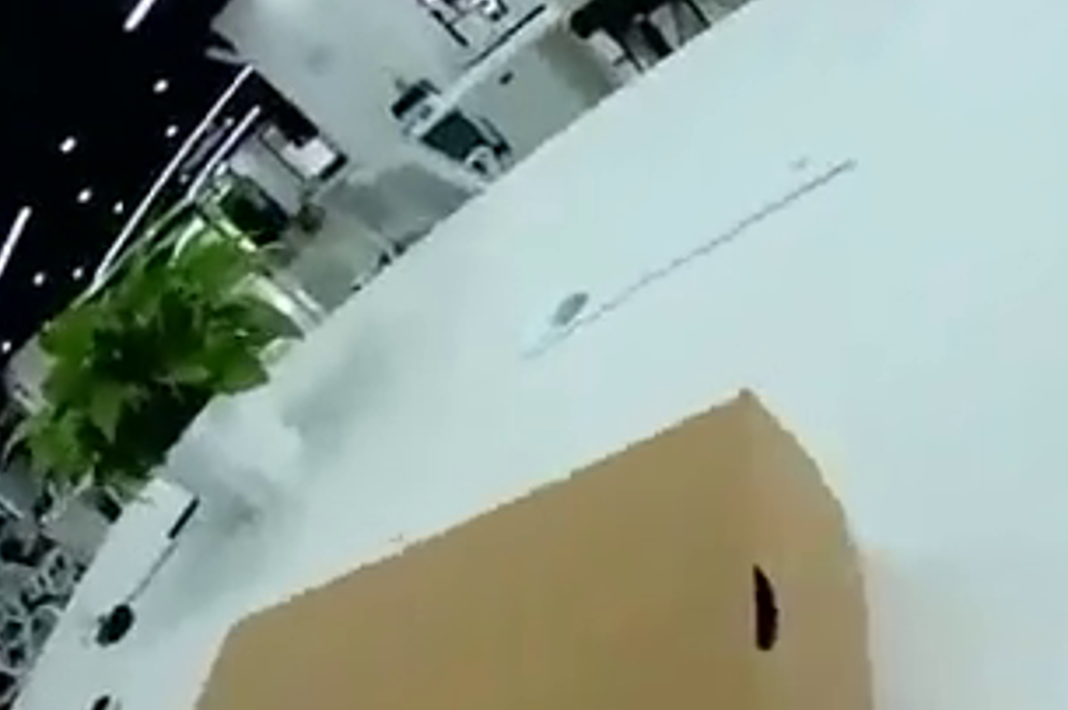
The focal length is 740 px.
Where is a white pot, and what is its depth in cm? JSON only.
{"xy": [236, 463], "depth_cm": 81.2}
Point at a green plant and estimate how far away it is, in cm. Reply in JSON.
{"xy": [173, 334], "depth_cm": 74.5}
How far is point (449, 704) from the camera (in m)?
0.202
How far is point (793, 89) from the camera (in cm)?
53.8
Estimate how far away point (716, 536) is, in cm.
16.9
